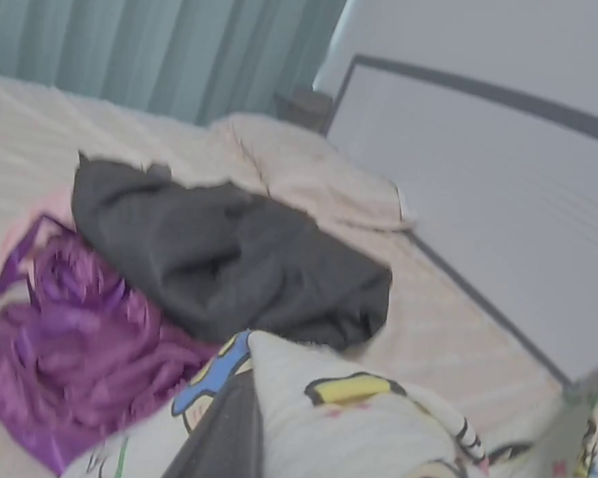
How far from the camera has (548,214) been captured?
627 millimetres

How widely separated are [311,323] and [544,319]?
1.671ft

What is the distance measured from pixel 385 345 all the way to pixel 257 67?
1426mm

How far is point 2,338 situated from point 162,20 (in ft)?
4.47

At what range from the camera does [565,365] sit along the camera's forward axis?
0.56 m

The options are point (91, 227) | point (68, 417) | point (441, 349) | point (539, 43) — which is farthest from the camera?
point (539, 43)

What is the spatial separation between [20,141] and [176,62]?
91.8 centimetres

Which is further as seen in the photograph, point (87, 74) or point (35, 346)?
point (87, 74)

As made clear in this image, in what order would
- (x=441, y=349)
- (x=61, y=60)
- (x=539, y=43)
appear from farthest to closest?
(x=61, y=60) → (x=539, y=43) → (x=441, y=349)

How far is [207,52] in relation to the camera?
1312 millimetres

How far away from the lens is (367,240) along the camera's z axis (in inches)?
33.39

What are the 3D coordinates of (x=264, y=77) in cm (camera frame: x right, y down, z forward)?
(-15.9, -76.4, 156.2)

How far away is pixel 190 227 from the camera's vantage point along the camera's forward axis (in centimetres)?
33.4

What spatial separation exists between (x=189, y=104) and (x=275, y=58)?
46.7cm

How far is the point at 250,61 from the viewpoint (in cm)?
148.9

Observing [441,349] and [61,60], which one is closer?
[441,349]

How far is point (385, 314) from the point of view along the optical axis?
41.4cm

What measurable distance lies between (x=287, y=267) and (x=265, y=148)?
2.042 feet

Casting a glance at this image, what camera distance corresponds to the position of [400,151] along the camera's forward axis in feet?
3.33

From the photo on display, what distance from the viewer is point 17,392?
21.7 cm

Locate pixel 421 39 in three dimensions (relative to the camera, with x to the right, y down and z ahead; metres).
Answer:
(0.409, -0.630, 1.004)

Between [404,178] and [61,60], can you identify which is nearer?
[404,178]

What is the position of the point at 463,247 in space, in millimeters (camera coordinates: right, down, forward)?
(383, 25, 795)
